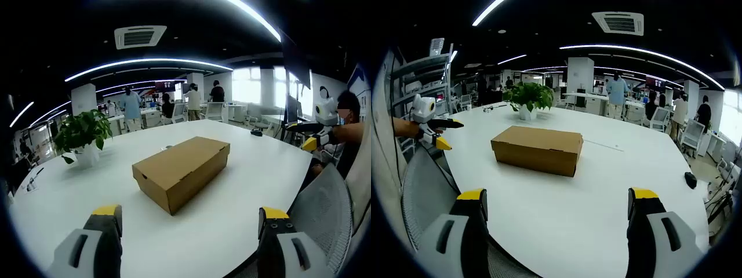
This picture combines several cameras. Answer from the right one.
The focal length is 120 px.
So is the spot at [456, 141] further from the camera than 100 cm, would you say? Reply YES or NO.
Answer:
NO
Between the leafy potted plant at [529, 97] and the spot at [552, 144], which is nearer the lens? Answer in a sentence.
Answer:
The spot at [552, 144] is in front.
which one closer to camera, the spot at [575, 68] or the spot at [621, 110]? Answer in a sentence.
Answer:
The nearer one is the spot at [621, 110].
